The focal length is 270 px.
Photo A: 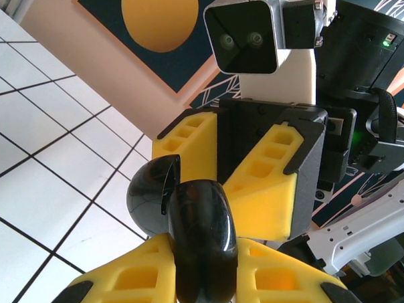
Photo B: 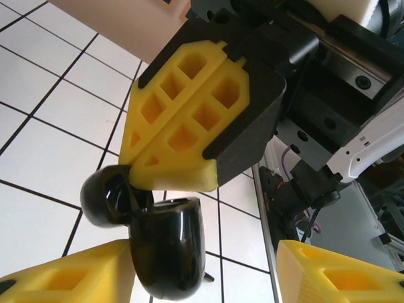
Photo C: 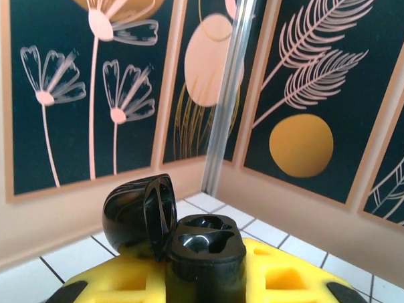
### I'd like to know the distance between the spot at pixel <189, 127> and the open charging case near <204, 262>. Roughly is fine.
Estimated: 28 in.

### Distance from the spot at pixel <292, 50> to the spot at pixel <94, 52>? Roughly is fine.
About 20 in apart.

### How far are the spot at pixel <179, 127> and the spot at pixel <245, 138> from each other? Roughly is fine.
The distance is about 9 in.

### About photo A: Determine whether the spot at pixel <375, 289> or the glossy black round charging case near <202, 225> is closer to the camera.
The closer one is the glossy black round charging case near <202, 225>.

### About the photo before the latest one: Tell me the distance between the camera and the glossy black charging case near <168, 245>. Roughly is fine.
Roughly 3 in.

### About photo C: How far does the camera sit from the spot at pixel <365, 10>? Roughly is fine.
Roughly 24 in from the viewpoint.

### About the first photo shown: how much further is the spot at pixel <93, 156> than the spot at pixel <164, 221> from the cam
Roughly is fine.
Depth difference is 13 in.

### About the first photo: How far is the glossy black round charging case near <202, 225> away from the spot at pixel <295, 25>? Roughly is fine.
About 5 in apart.

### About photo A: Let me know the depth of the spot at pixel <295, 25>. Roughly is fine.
About 5 in from the camera.

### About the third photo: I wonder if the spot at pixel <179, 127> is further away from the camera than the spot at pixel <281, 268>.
yes

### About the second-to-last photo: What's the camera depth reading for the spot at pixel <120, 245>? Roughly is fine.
3 in or so.

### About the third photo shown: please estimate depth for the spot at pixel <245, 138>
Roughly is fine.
Its depth is about 33 in.

